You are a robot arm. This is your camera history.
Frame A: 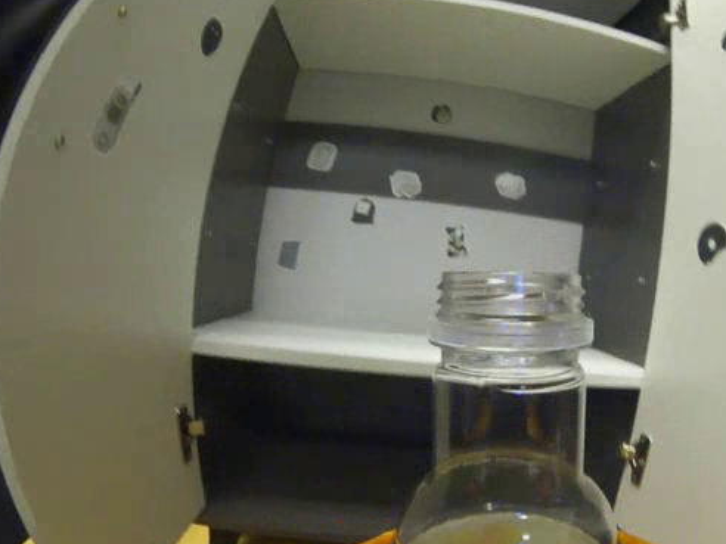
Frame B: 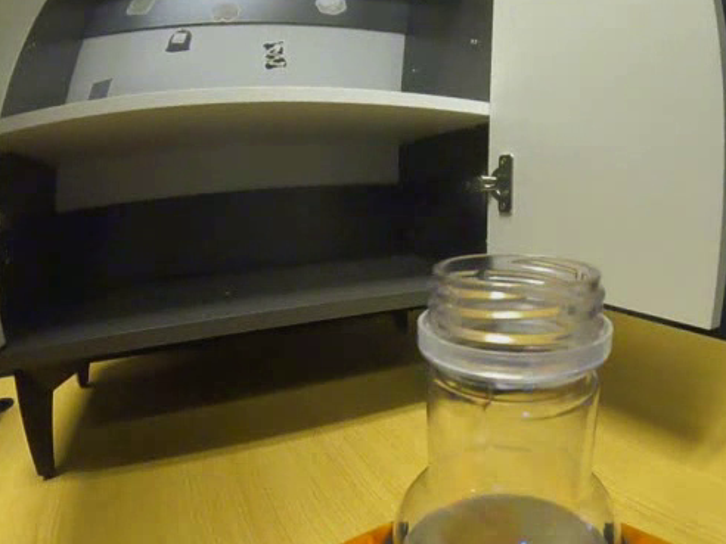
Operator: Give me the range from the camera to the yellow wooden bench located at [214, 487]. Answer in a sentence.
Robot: In this image, the depth of the yellow wooden bench located at [214, 487] is roughly 12.8 in.
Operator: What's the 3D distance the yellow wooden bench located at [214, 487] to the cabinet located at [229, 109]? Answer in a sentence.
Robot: Taking depth into account, the yellow wooden bench located at [214, 487] and the cabinet located at [229, 109] are 13.2 in apart.
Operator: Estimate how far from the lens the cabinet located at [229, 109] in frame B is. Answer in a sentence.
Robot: The picture puts the cabinet located at [229, 109] in frame B at a depth of 14.4 in.
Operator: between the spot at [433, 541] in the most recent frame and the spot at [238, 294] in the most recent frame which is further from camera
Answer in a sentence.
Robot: Of the spot at [433, 541] in the most recent frame and the spot at [238, 294] in the most recent frame, the more remote from the camera is the spot at [238, 294] in the most recent frame.
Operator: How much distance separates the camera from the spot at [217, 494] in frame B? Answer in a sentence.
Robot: Looking through the camera, the spot at [217, 494] in frame B is about 12.5 in away.
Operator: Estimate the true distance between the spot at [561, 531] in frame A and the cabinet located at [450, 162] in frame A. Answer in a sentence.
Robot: The straight-line distance between the spot at [561, 531] in frame A and the cabinet located at [450, 162] in frame A is 25.7 in.
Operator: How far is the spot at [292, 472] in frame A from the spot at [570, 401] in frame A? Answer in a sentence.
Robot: The direct distance between the spot at [292, 472] in frame A and the spot at [570, 401] in frame A works out to 20.2 in.
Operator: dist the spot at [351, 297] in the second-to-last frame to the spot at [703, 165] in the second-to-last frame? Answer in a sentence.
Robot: The distance of the spot at [351, 297] in the second-to-last frame from the spot at [703, 165] in the second-to-last frame is about 19.7 in.
